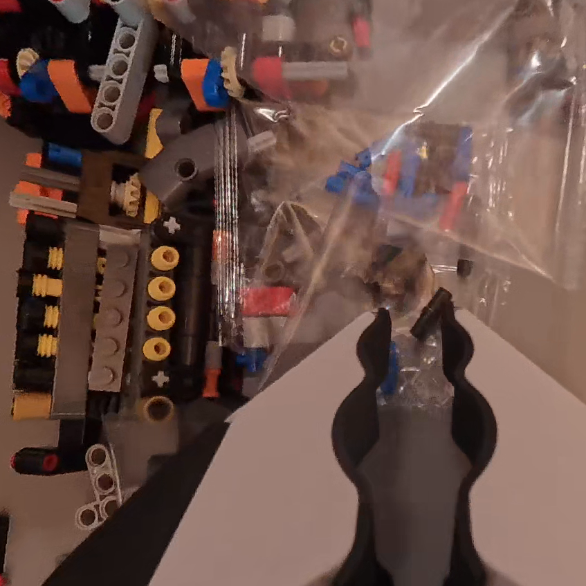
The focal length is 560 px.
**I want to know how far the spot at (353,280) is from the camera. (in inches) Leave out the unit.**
6.5

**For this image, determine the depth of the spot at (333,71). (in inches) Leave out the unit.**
6.7

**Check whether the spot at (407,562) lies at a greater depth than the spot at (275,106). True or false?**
False

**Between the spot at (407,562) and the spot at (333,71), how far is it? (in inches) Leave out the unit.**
5.6

